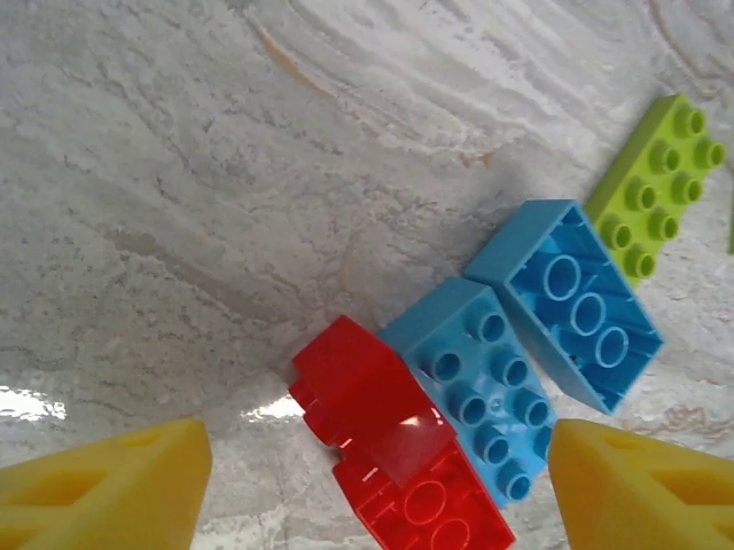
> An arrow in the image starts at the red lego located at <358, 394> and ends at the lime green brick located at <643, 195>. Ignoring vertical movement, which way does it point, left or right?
Right
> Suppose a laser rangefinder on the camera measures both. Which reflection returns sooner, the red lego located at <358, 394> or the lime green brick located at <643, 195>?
The red lego
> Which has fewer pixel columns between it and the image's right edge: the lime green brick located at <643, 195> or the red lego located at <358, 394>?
The lime green brick
